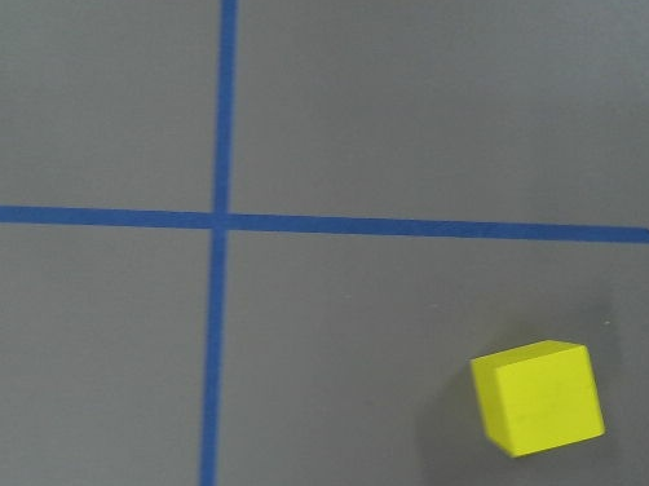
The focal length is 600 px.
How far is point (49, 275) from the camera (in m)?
0.355
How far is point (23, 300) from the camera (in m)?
0.354
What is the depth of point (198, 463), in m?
0.360
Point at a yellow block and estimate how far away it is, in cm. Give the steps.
Position in the image: (535, 389)
Edges: (481, 411), (594, 382)
Apparent span = sqrt((594 - 481)^2 + (411 - 382)^2) = 117 px
Real span: about 6.5 cm
Depth = focal length * real span / apparent span = 600 * 6.5 / 117 = 33.3 cm
